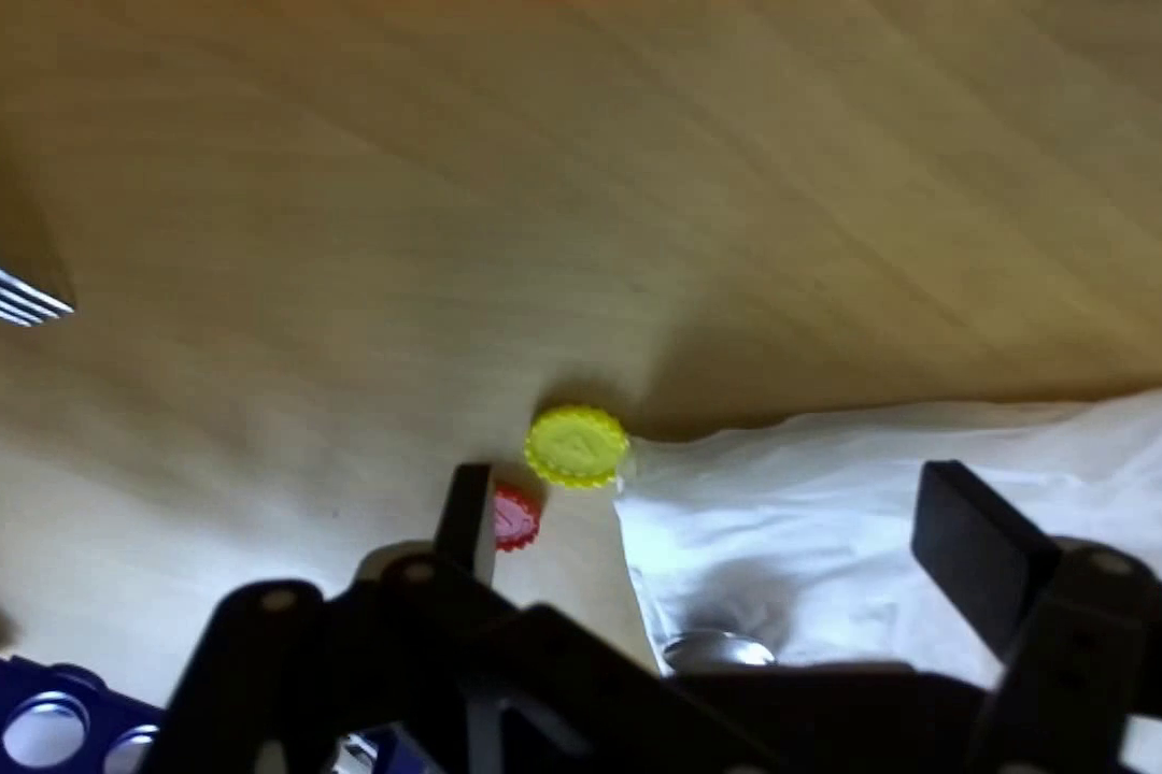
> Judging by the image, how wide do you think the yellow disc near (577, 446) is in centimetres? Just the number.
3.2
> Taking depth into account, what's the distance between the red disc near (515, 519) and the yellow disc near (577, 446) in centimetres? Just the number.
4.7
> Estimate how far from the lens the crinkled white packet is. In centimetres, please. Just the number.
24.4
